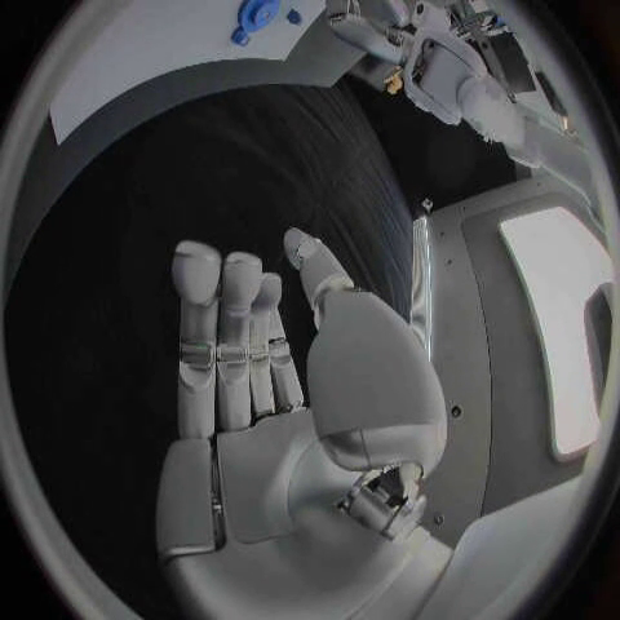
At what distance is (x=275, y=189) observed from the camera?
594mm

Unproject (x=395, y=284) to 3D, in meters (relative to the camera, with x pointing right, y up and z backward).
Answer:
(0.820, 0.178, -1.449)

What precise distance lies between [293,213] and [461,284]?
1768 mm

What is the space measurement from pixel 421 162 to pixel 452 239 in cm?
85.3

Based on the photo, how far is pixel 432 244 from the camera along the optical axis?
187.3 cm

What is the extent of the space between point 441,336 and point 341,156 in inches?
58.68

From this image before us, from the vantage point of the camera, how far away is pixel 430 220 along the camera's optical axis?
205.0 centimetres

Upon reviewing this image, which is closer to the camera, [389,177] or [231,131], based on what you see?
[231,131]

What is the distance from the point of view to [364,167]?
1127 mm

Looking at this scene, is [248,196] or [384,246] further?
[384,246]

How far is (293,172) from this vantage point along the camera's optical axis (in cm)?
65.4

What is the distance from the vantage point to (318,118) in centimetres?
77.4

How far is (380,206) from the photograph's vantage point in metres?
1.286

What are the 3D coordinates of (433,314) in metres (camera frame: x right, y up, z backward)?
(1.309, -0.043, -1.500)

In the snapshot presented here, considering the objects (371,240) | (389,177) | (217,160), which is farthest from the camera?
(389,177)

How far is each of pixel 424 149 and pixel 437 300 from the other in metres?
1.421

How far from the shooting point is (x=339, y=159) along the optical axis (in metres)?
0.892

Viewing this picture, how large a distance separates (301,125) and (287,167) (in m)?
0.269

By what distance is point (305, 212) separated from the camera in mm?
701

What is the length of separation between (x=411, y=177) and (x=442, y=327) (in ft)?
5.249

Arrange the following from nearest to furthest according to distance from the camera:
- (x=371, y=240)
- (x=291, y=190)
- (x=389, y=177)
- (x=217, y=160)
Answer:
(x=217, y=160), (x=291, y=190), (x=371, y=240), (x=389, y=177)

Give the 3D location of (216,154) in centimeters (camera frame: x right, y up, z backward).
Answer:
(-27.9, 39.0, -42.3)
